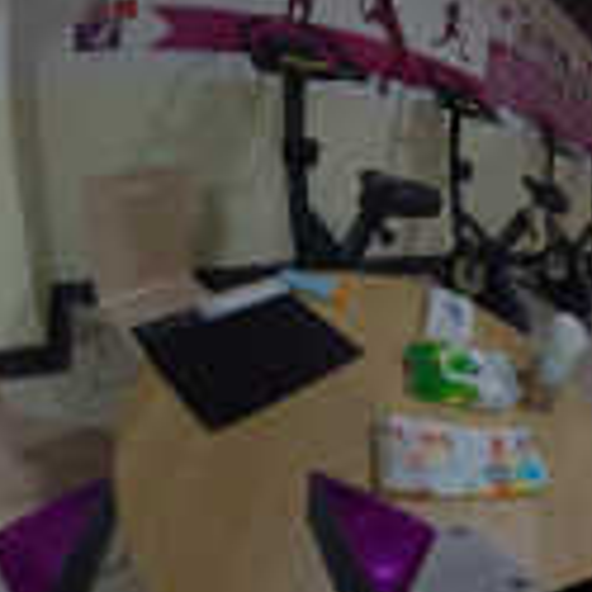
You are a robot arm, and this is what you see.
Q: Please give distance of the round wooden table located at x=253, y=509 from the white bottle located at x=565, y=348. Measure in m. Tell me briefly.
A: Best guess: 0.61 m.
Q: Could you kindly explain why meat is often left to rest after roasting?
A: Resting helps the meat keep its juices, so less liquid runs out when it is cut.
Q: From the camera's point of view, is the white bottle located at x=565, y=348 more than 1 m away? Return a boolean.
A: False
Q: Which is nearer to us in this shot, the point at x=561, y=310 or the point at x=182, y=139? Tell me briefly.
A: the point at x=182, y=139
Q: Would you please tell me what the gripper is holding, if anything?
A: Nothing; it appears empty
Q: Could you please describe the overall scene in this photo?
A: A round wooden table holds a flat black item, a few soft packets and some other small things, with a light wooden chair beside it. Behind it, a row of exercise bikes stands along a wall decorated with pink graphics and running figures. The purple-and-dark fingers of a gripper are visible at the bottom.
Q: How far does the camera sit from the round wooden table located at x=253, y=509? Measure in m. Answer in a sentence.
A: The round wooden table located at x=253, y=509 sits about 0.43 m away.
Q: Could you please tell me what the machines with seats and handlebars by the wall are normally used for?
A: Indoor cycling exercise
